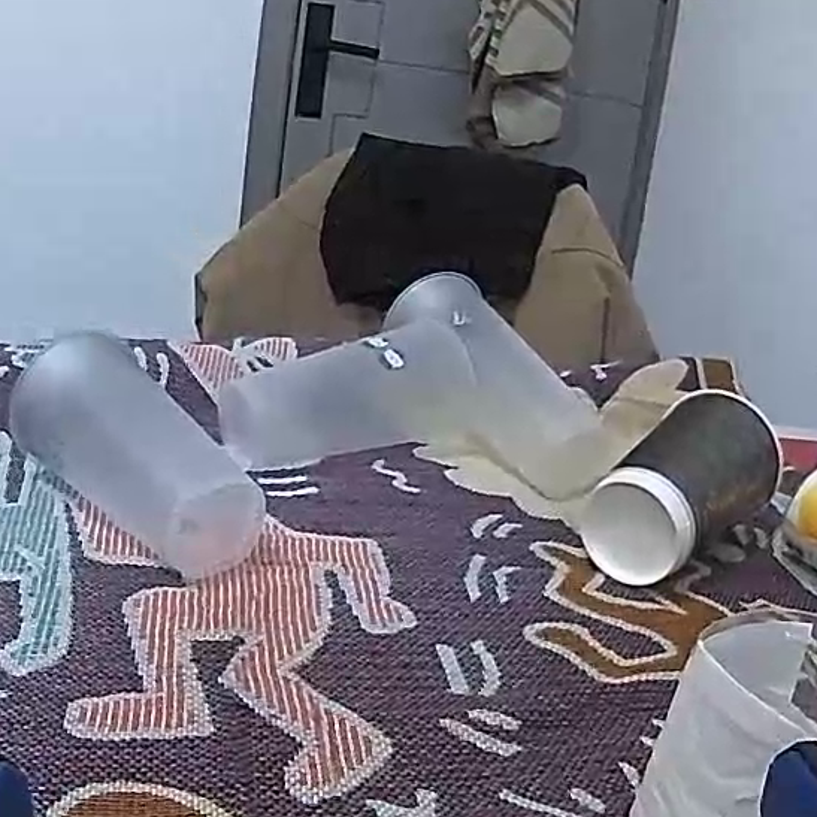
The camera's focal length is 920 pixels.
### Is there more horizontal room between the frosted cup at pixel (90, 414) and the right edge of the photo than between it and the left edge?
yes

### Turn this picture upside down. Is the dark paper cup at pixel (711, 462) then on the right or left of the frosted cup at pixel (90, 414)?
left

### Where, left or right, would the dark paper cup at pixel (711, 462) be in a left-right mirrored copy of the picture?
left

